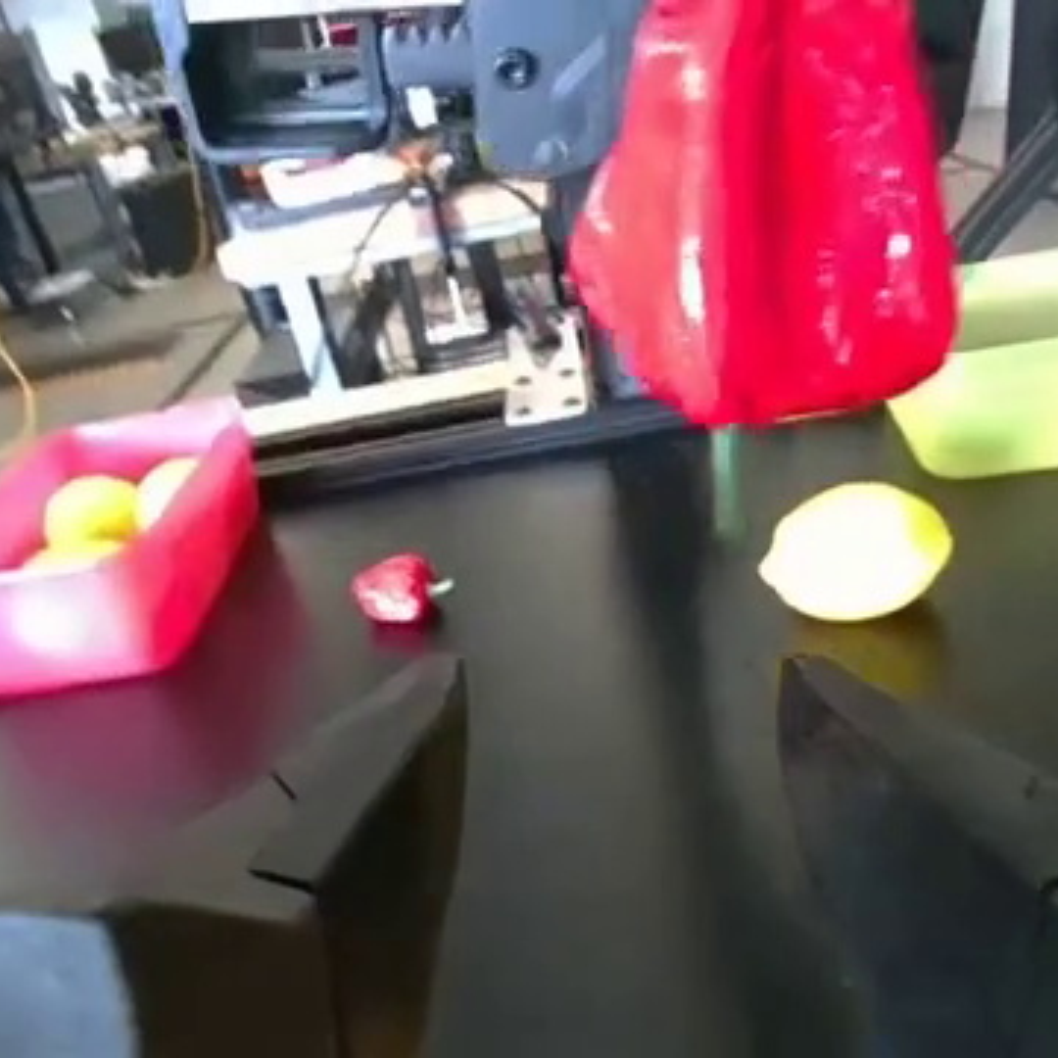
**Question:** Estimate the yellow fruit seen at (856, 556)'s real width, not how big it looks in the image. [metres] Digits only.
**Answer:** 0.058

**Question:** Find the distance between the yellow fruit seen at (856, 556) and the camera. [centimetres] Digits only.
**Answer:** 35.8

